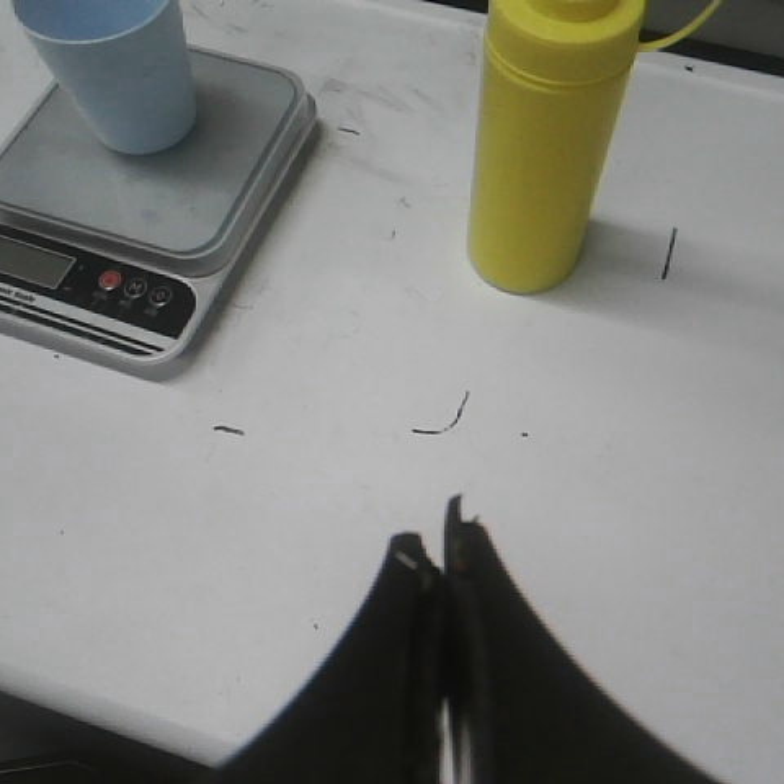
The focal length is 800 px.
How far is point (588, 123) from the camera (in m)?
0.336
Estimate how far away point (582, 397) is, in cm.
41.3
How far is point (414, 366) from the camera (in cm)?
42.1
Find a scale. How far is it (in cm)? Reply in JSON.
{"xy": [92, 252], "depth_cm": 42.8}
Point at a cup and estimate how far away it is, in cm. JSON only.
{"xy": [116, 53], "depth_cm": 36.8}
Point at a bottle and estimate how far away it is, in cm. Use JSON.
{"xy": [559, 56], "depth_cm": 30.7}
